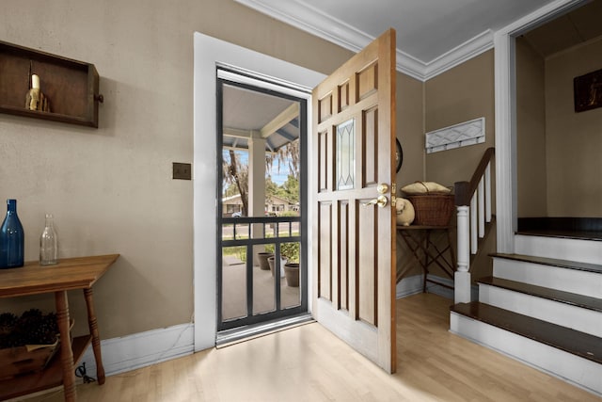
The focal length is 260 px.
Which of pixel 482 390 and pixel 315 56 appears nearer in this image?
pixel 482 390

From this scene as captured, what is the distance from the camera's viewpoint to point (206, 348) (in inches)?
71.7

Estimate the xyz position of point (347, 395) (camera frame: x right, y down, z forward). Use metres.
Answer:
(0.25, 1.04, 1.37)

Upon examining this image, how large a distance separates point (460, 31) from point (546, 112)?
1619 millimetres

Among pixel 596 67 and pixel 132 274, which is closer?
pixel 132 274

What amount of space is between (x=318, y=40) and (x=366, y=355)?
8.66 ft

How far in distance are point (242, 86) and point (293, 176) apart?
0.90 m

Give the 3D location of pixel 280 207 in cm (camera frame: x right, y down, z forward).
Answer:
(-19, 6, 239)

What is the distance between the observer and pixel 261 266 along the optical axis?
232cm

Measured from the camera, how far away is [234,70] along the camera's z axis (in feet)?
6.55

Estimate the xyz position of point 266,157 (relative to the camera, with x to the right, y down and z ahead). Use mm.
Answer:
(-318, -401, 2365)

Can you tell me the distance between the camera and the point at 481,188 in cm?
250

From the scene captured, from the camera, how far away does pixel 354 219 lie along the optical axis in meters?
1.84

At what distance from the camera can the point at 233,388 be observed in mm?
1427

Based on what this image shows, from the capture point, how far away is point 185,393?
4.56 feet

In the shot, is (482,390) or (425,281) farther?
(425,281)

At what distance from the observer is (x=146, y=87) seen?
1.68 m

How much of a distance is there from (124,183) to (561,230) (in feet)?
14.2

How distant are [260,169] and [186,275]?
3.49 ft

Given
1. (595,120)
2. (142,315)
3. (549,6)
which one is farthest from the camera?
(595,120)

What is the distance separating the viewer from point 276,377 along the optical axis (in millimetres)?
1509

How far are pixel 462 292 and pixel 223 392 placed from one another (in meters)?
1.96

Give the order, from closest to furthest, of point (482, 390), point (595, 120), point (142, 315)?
1. point (482, 390)
2. point (142, 315)
3. point (595, 120)
